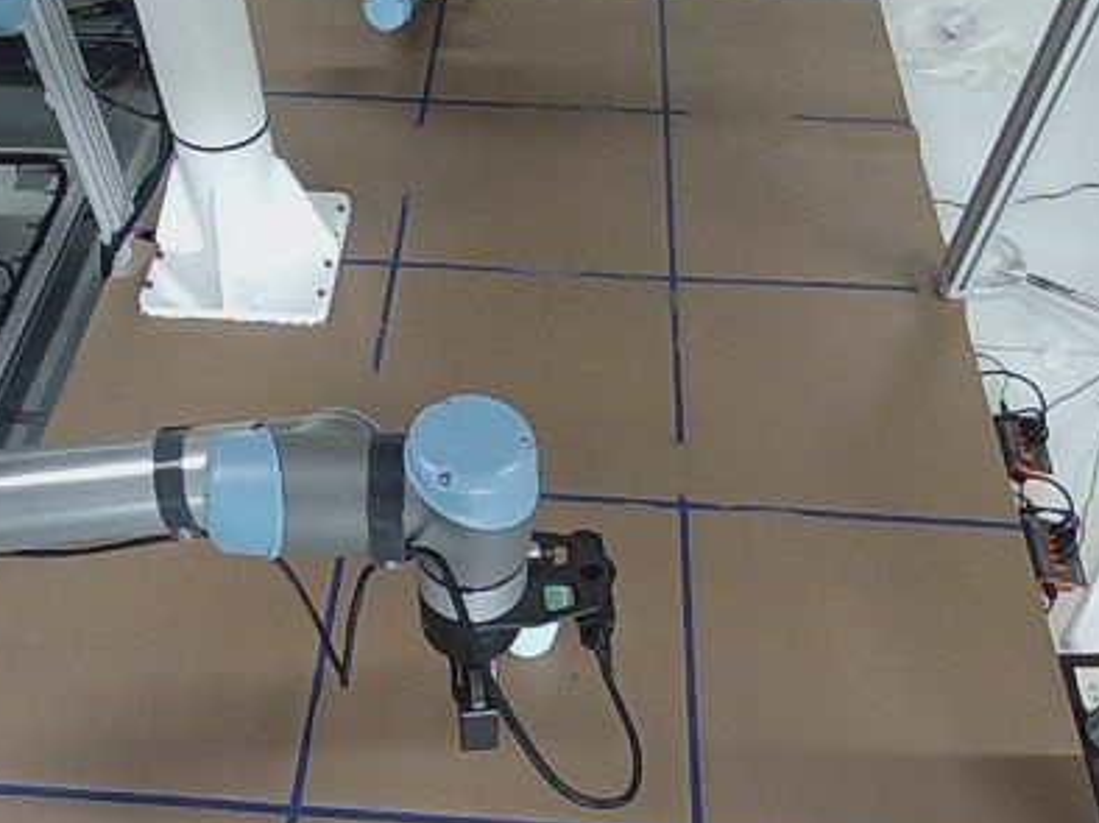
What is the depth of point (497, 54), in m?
1.80
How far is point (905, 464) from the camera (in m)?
1.28
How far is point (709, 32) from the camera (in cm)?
185.8
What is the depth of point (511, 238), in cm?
152.0
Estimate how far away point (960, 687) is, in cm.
110.2
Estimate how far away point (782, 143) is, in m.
1.66
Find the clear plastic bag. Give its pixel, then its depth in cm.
(952, 40), 196.2 cm
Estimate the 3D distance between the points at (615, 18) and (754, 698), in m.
1.35
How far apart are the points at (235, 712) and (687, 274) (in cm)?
87.1
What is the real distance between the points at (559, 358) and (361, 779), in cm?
62.9
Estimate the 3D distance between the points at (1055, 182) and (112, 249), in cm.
154.9
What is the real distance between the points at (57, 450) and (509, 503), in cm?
35.3
